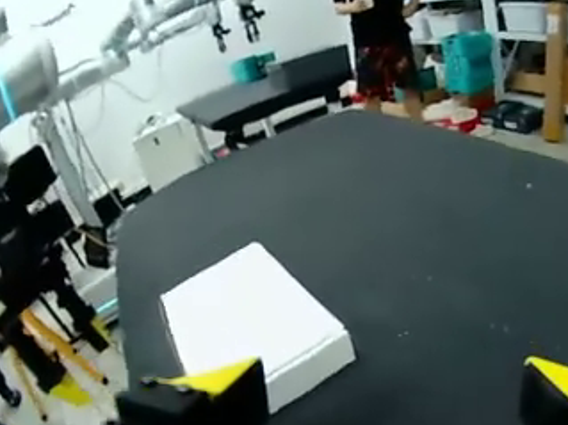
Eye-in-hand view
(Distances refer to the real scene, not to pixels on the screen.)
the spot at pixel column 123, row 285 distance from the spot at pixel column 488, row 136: 2538 mm
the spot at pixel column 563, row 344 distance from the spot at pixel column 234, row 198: 615 mm
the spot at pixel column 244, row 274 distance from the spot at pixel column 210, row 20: 2136 mm
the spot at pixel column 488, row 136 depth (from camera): 2334 mm
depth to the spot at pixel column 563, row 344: 241 mm
